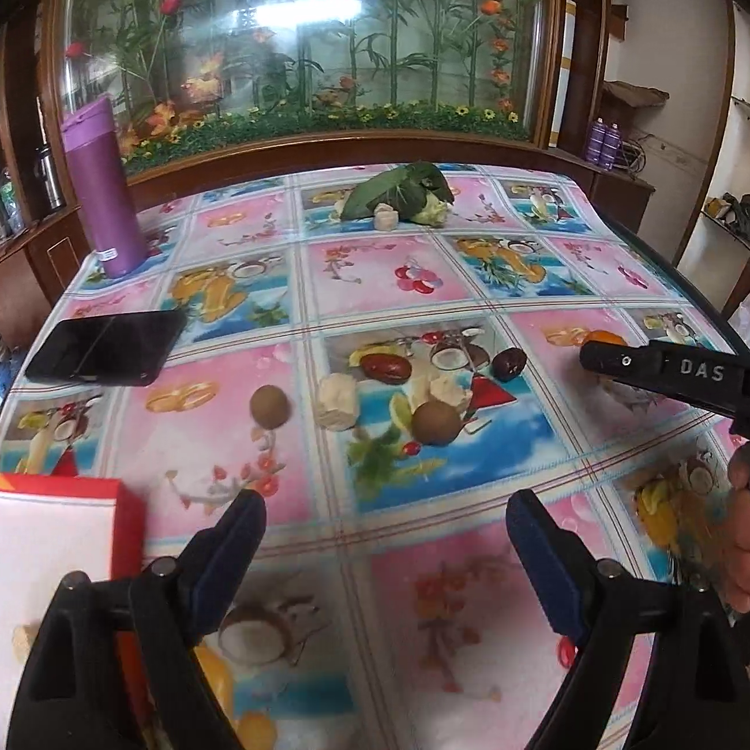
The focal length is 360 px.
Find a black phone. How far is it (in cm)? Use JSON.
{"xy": [106, 350], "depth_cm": 22.0}
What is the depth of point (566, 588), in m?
0.066
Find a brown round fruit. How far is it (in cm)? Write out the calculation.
Pixel: (436, 420)
Opposite edges: (412, 419), (462, 427)
Size in the image = √((462 − 412)² + (427 − 419)²) = 51 px
True size ≈ 2.7 cm
Depth = focal length × true size ÷ size in the image = 360 × 2.7 ÷ 51 = 19.1 cm
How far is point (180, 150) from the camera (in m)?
0.835
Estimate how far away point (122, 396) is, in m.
0.206
